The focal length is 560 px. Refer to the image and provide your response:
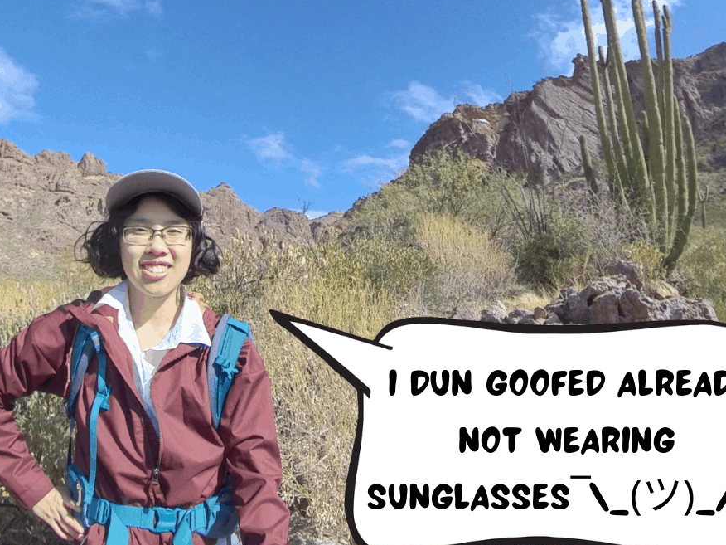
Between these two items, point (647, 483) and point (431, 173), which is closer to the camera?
point (647, 483)

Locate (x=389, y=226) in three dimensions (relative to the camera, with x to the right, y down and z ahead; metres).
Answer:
(0.46, -0.79, 9.97)

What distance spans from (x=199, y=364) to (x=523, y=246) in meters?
8.49

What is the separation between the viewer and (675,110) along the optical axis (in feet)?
32.3

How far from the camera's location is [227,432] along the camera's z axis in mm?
1497

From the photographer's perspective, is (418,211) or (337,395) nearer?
(337,395)

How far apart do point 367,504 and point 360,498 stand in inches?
1.9

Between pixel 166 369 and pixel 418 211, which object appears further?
pixel 418 211

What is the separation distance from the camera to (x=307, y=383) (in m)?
3.60

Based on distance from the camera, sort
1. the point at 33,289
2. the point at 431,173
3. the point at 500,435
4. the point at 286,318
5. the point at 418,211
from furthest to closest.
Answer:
the point at 431,173 → the point at 418,211 → the point at 33,289 → the point at 500,435 → the point at 286,318

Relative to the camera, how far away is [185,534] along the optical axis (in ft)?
4.55

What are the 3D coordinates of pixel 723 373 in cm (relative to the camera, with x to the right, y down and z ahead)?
(170, 48, 272)

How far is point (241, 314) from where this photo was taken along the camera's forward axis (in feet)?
14.7

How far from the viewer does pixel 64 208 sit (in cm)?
2396

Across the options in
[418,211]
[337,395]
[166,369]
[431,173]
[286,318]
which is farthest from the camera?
[431,173]

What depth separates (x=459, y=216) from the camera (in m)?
10.8

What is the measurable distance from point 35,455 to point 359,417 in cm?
149

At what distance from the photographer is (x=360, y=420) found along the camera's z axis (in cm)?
241

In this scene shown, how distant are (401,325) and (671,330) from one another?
1.35m

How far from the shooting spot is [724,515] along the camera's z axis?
258 cm

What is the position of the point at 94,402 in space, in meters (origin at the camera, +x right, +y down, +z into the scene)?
(-0.69, 0.34, 1.42)

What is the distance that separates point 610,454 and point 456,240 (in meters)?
6.06

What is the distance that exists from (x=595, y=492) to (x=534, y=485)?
28 cm
